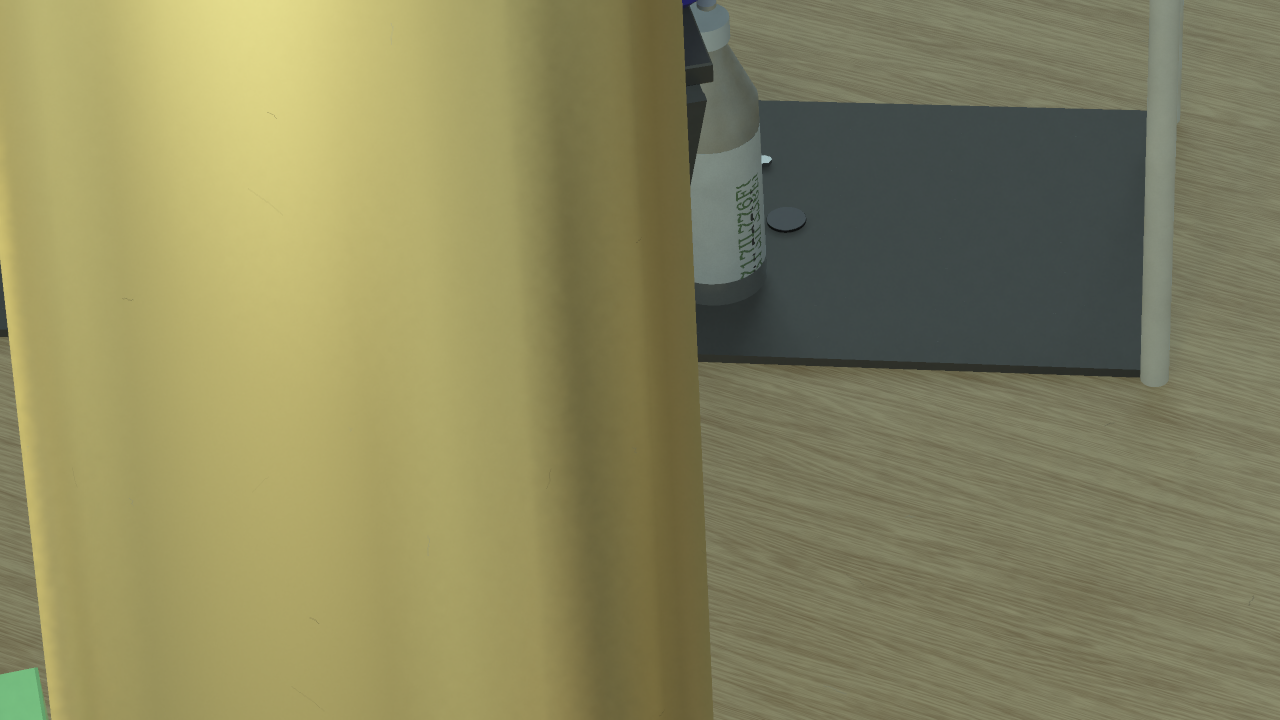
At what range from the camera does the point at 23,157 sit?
42.6cm

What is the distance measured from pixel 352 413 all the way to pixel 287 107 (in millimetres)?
35

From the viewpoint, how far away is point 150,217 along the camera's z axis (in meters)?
0.414

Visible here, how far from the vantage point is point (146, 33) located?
40.6 centimetres

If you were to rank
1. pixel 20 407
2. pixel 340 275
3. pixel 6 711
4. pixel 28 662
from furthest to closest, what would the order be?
pixel 28 662
pixel 6 711
pixel 20 407
pixel 340 275

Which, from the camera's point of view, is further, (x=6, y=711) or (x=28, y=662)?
(x=28, y=662)

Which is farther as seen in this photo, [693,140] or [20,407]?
[693,140]

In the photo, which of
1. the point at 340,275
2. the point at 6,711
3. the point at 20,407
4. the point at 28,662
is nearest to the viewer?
the point at 340,275

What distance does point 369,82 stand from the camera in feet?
1.328

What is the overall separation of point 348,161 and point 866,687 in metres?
1.553

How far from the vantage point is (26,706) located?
944 mm

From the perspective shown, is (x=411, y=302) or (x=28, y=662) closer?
(x=411, y=302)

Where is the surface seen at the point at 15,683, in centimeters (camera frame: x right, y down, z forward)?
(-15.2, 7.9, 95.0)

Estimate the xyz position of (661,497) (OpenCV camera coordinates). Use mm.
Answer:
(2, 16, 444)

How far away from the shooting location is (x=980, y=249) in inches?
87.12

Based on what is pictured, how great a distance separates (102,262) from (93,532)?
0.109 feet

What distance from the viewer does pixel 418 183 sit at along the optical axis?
410mm

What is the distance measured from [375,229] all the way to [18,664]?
1618 mm

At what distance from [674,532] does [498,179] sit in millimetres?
57

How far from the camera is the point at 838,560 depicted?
6.623ft

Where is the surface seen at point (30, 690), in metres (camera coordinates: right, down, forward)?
(-0.148, 0.080, 0.948)

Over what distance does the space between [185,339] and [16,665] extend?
1.607m

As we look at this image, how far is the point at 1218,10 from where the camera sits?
2.400m
